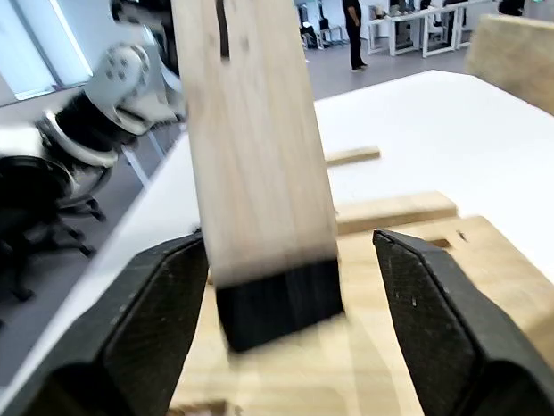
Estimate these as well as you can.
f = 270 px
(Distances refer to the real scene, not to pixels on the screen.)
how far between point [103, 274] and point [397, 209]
30.0 cm
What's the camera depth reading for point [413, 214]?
22.2 cm
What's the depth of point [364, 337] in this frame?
13.7 cm
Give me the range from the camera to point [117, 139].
27.4 cm
